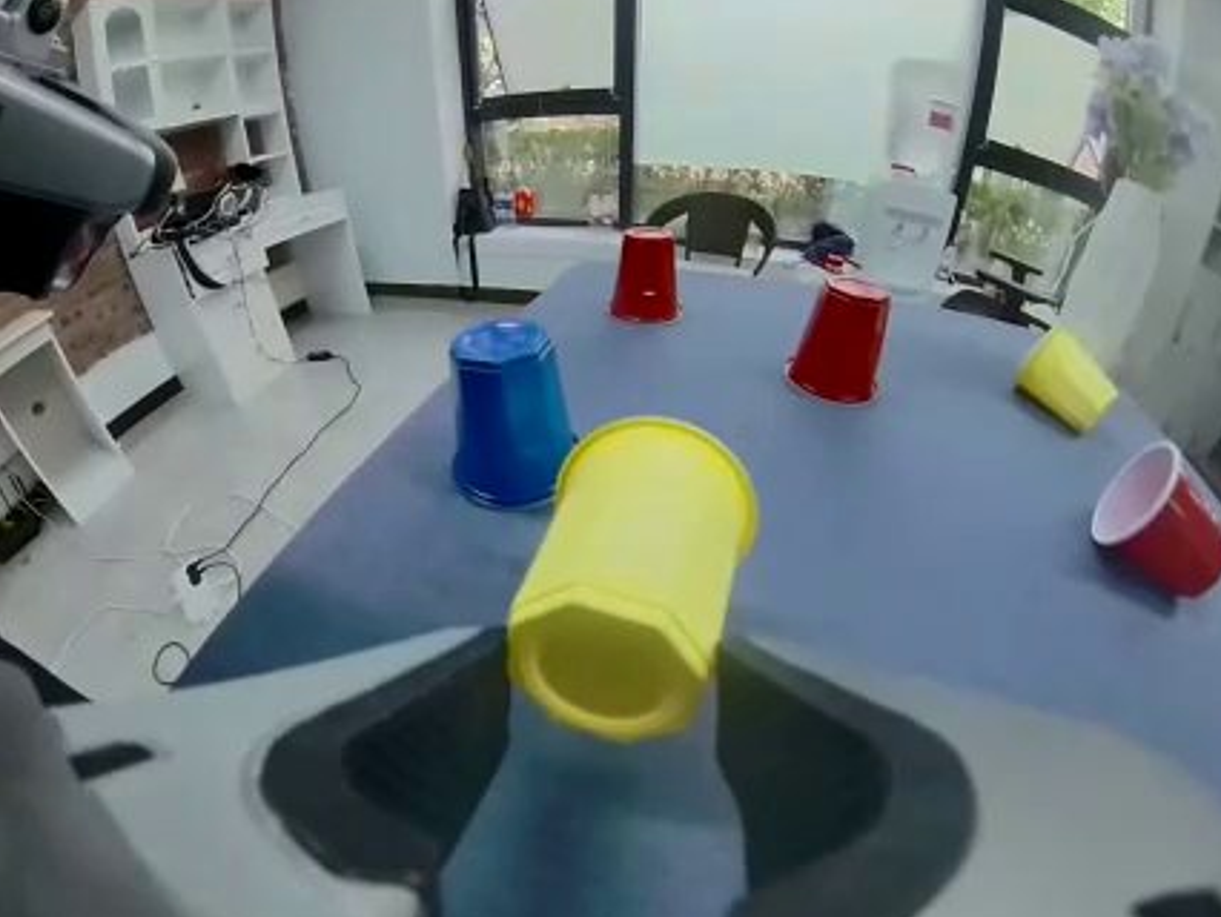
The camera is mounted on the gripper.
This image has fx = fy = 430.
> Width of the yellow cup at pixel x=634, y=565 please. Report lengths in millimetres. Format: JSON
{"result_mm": 47}
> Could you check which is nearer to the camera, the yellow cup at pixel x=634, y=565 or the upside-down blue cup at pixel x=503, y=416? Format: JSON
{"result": "yellow cup"}
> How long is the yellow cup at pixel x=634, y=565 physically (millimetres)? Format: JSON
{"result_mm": 84}
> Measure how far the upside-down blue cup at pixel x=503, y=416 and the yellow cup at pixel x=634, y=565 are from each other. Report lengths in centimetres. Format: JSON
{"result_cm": 11.8}
